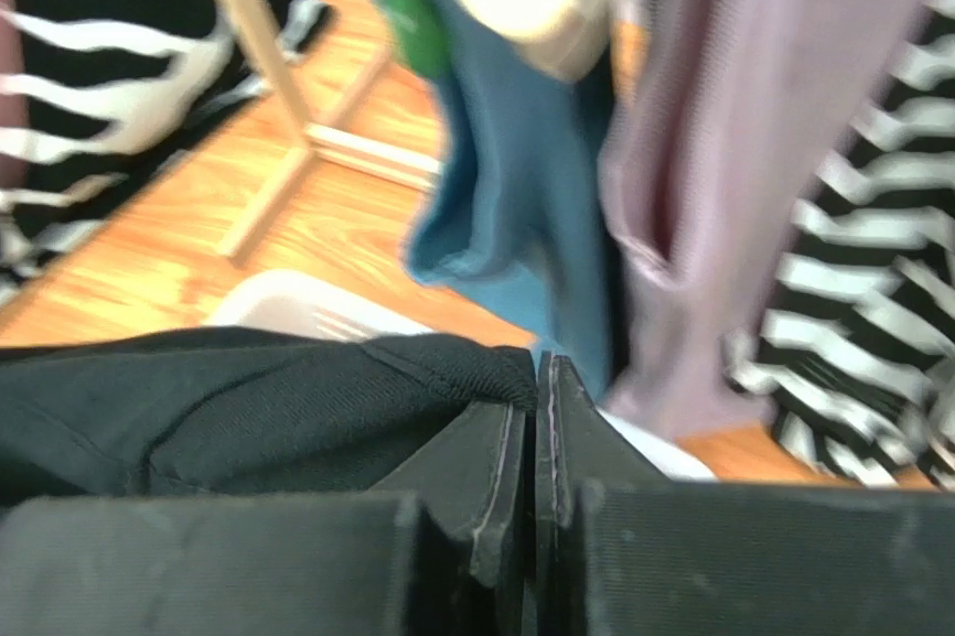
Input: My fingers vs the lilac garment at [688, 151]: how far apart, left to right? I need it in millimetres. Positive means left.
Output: -51
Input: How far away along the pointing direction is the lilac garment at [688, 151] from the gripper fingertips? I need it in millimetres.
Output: 96
